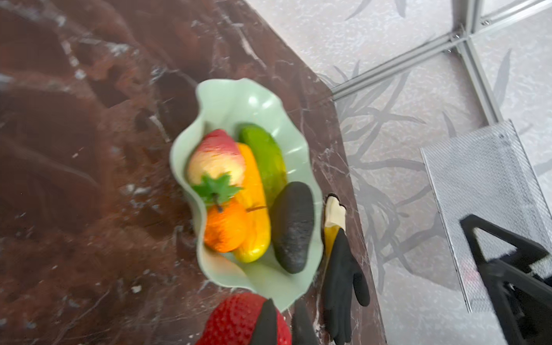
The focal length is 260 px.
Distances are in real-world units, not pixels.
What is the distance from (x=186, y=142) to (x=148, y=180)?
0.058 meters

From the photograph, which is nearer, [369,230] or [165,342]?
[165,342]

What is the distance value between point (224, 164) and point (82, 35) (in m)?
0.151

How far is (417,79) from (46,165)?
0.831 metres

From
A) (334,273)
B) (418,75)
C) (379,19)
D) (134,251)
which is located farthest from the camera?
(418,75)

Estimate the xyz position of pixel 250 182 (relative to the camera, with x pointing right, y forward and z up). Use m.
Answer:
(-0.026, 0.278, -0.010)

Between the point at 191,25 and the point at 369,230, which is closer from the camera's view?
the point at 191,25

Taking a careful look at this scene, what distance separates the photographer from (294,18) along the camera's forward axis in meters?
0.564

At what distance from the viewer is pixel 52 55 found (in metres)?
0.194

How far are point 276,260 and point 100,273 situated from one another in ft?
0.539

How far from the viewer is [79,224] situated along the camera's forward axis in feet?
0.599

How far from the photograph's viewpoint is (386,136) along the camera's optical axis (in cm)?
76.4

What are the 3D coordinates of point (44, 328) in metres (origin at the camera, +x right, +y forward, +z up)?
(-0.133, 0.157, -0.084)

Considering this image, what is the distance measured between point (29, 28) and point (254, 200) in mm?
213

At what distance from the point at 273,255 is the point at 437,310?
1.924 feet

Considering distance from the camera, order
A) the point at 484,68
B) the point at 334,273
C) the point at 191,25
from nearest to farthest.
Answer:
the point at 191,25 < the point at 334,273 < the point at 484,68

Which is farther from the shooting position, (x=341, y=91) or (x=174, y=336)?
(x=341, y=91)

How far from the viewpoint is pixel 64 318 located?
0.165 metres

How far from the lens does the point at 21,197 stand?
6.39 inches

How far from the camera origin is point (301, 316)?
8.7 centimetres

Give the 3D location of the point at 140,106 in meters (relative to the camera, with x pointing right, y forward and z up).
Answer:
(-0.123, 0.243, 0.057)

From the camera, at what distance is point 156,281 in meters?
0.216

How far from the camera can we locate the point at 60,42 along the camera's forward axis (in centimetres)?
20.0
